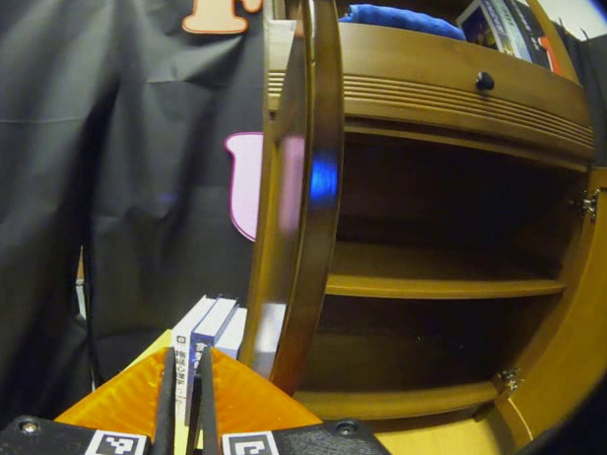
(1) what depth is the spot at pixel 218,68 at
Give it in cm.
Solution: 60.1
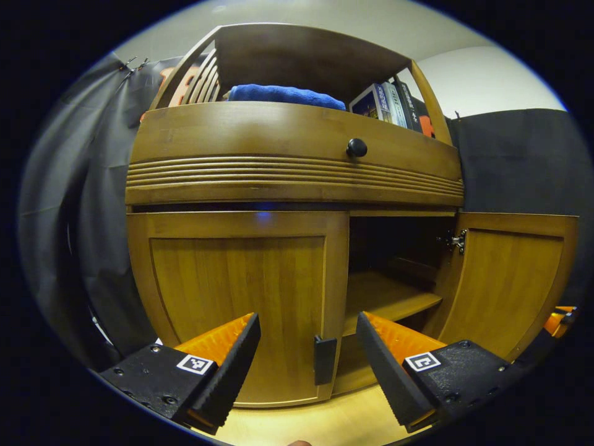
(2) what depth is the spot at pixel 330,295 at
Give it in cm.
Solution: 23.5
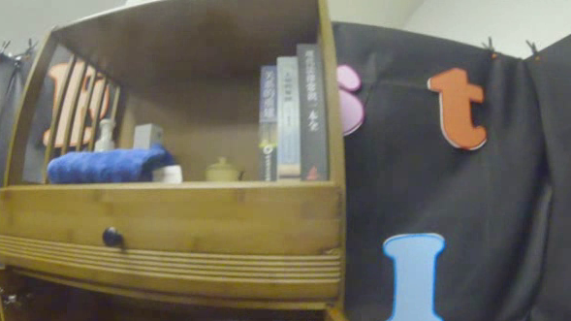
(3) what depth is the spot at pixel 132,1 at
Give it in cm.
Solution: 51.6
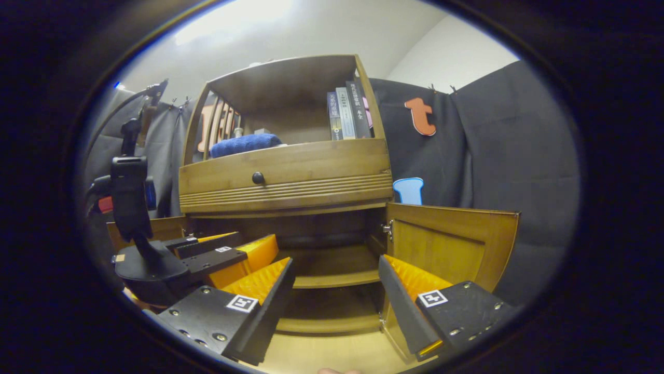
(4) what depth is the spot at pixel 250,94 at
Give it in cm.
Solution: 52.4
